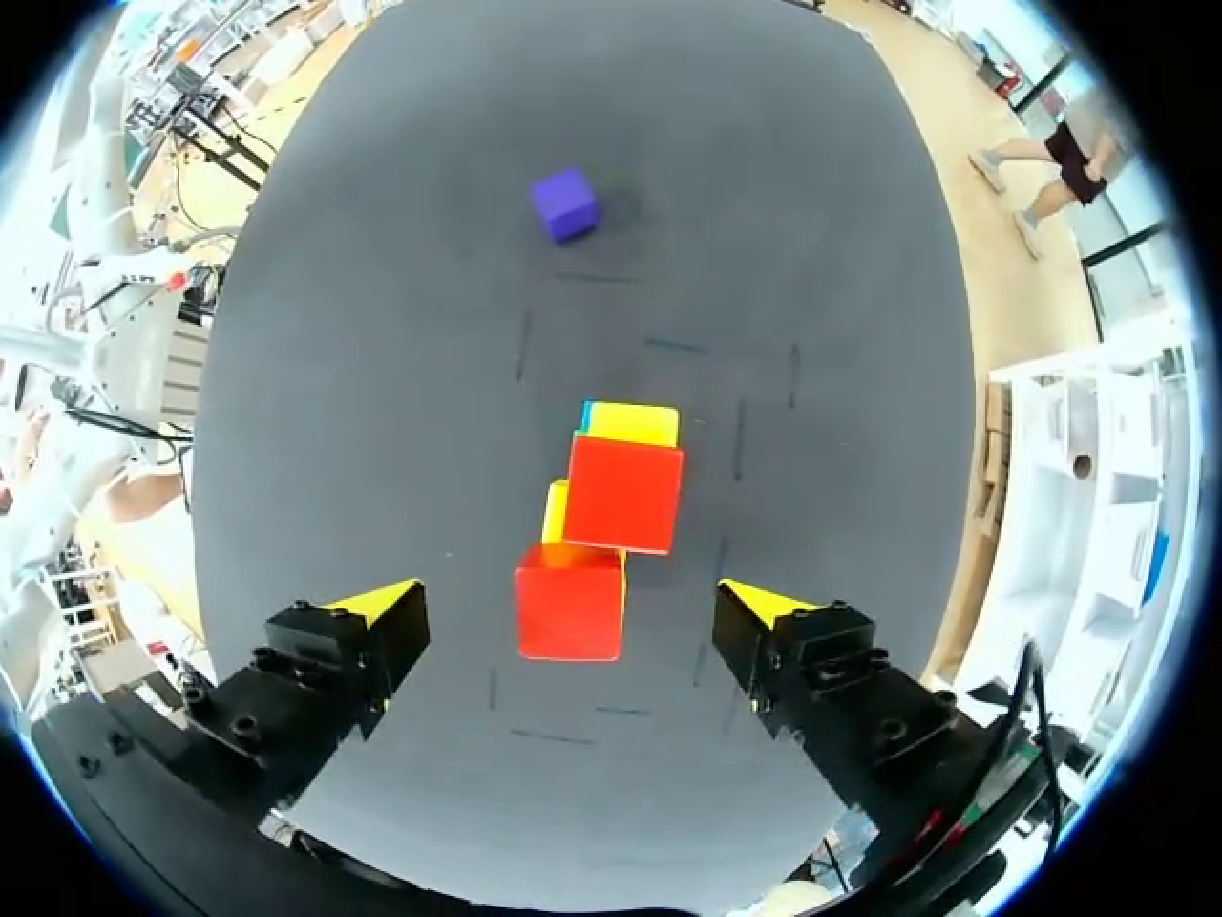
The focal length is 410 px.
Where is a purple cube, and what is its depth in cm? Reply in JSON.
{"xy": [566, 205], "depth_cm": 20.0}
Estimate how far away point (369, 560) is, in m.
0.235
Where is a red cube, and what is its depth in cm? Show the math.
Position in the image: (625, 486)
Edges: (570, 488), (678, 503)
Size in the image = sqrt((678 - 570)^2 + (503 - 488)^2) = 109 px
Actual size ≈ 2.9 cm
Distance from the camera = focal length * actual size / size in the image = 410 * 2.9 / 109 = 10.9 cm
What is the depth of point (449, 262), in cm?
23.4
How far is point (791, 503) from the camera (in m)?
0.218
